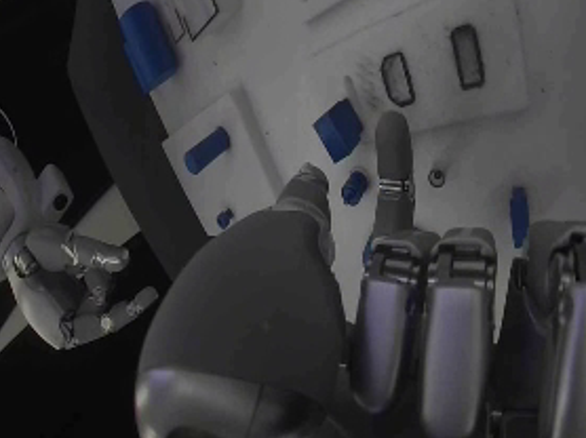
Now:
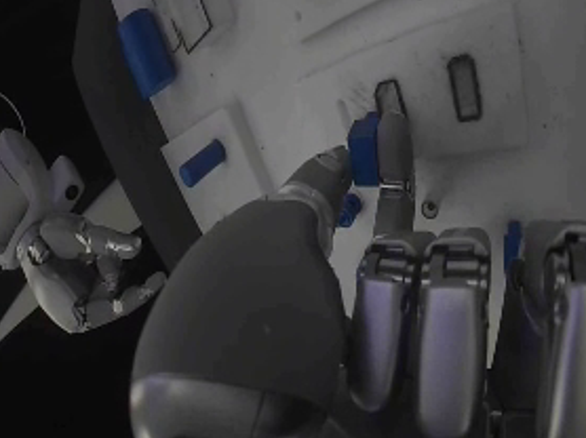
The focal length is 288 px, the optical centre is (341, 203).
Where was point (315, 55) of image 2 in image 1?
[320, 35]
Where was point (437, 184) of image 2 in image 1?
[443, 153]
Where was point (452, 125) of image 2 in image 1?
[456, 92]
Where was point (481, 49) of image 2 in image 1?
[482, 19]
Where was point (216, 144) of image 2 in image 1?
[220, 131]
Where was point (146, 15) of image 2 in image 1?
[147, 8]
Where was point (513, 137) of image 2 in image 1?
[514, 101]
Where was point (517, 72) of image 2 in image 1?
[516, 38]
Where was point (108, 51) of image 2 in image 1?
[106, 51]
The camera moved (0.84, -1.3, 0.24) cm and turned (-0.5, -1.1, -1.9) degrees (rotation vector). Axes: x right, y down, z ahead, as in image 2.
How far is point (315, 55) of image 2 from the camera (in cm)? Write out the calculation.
Same point in image 1: (320, 35)
Lens distortion: too large to triangulate
Estimated depth ≈ 15.1 cm
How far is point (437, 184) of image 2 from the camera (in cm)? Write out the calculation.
Same point in image 1: (443, 153)
Lens distortion: too large to triangulate
Estimated depth ≈ 15.2 cm
